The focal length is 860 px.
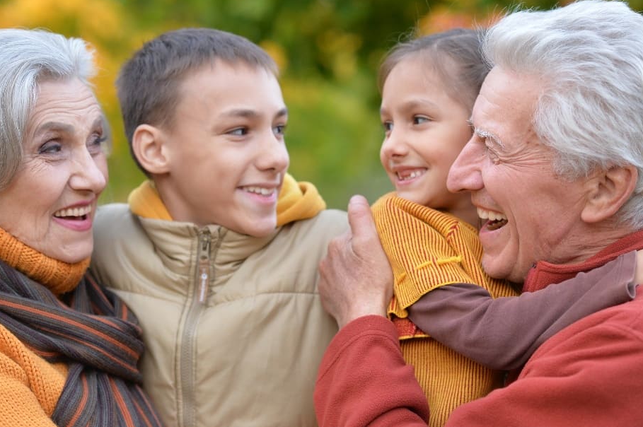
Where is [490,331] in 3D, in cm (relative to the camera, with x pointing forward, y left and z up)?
(227, -45, -31)

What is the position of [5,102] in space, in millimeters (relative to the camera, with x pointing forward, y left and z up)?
(2559, 950, 333)

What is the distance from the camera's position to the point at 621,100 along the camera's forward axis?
2156 millimetres

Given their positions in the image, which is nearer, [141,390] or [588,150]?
[588,150]

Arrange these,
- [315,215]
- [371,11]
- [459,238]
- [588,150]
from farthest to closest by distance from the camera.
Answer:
1. [371,11]
2. [315,215]
3. [459,238]
4. [588,150]

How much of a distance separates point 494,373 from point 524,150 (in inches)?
25.8

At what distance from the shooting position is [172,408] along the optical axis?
2768mm

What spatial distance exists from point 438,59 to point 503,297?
79 cm

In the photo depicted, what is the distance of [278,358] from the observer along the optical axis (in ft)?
9.17

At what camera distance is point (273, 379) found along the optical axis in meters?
2.79

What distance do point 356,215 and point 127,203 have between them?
95 cm

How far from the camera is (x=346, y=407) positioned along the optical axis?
2331mm

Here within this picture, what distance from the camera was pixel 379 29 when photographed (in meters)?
6.11

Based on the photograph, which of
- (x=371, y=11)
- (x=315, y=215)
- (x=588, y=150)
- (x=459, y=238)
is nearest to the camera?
(x=588, y=150)

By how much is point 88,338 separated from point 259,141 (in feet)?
2.81

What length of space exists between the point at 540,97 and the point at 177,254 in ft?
4.23

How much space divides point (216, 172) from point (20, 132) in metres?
0.64

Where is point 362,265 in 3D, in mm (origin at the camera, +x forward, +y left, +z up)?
(2646, -127, -161)

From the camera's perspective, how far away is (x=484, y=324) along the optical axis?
2.28 metres

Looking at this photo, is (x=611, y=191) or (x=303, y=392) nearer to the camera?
(x=611, y=191)

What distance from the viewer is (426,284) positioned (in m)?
2.44

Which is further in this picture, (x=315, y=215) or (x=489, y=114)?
(x=315, y=215)

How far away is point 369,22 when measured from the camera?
609 centimetres
